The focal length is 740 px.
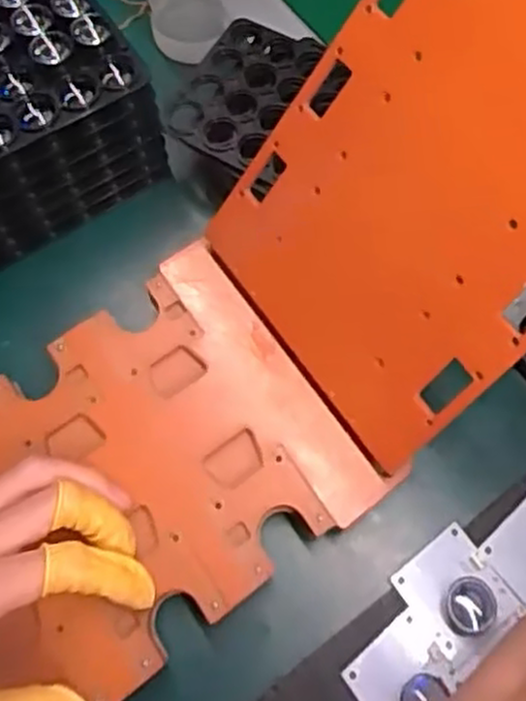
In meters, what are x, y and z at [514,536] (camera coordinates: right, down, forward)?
(0.130, 0.090, 0.403)

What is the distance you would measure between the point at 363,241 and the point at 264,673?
212mm

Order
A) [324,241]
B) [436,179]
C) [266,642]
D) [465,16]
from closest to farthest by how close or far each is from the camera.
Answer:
1. [465,16]
2. [436,179]
3. [324,241]
4. [266,642]

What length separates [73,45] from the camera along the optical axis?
372 mm

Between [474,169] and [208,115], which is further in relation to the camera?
[208,115]

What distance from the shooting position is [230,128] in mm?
429

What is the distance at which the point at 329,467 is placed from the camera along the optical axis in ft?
1.27

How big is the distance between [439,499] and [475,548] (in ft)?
0.10

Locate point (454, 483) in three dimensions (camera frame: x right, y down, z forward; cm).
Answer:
(10.6, 6.8, 42.8)

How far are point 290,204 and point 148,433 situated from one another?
0.448ft

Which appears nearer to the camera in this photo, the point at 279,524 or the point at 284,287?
the point at 284,287

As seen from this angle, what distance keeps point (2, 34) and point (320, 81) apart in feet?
0.57

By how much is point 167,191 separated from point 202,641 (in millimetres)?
252

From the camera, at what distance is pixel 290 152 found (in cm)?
36.0

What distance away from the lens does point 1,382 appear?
16.01 inches

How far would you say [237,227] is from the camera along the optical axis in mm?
395

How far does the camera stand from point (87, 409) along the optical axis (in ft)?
1.32

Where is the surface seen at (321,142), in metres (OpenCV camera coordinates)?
(0.029, -0.102, 0.346)

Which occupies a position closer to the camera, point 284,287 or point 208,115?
point 284,287

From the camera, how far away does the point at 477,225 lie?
0.31 metres

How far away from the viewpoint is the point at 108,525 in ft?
1.19

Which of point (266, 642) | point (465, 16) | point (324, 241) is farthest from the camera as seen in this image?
point (266, 642)

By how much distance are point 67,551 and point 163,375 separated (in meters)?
0.10
